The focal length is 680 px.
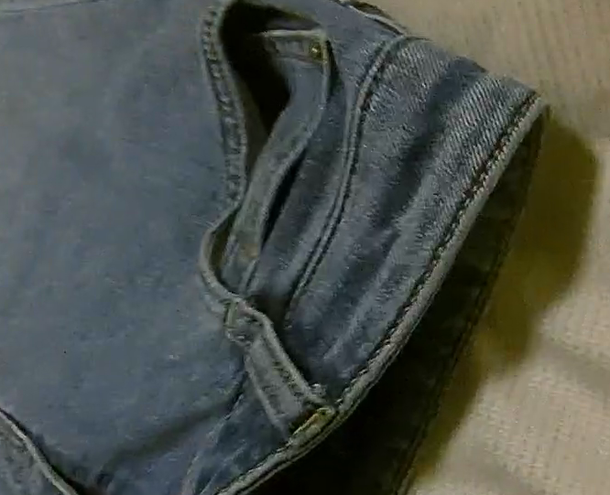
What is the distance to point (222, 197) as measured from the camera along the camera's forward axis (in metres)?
0.218

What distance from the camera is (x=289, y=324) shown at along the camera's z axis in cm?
17.7

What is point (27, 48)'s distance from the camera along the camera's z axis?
39.0cm

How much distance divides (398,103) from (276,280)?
5.8 centimetres

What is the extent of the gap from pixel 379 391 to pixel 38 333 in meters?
0.183

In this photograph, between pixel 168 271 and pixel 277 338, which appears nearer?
pixel 277 338

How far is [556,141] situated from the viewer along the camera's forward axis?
15.4cm

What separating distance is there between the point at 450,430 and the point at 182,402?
0.291ft

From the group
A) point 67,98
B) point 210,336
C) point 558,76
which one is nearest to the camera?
point 558,76

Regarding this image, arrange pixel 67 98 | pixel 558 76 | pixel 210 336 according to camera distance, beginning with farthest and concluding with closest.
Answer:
pixel 67 98
pixel 210 336
pixel 558 76

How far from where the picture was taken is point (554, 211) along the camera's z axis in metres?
0.155

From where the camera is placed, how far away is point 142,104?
0.880 feet

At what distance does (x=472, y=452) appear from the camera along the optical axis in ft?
0.540

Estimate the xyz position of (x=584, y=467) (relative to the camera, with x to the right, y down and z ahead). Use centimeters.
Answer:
(6.7, 4.8, 14.5)

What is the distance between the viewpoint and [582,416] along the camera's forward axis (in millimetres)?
149

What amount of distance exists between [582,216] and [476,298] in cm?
3.3

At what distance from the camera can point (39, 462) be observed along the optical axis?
0.259 meters

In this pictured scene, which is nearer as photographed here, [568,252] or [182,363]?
[568,252]

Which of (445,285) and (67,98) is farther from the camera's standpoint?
(67,98)

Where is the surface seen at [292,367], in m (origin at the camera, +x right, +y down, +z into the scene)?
(-0.003, 0.029, 0.166)

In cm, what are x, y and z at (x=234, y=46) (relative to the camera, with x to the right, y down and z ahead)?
(-2.1, -6.6, 21.6)

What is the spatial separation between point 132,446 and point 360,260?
0.116 metres

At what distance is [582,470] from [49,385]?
217 millimetres
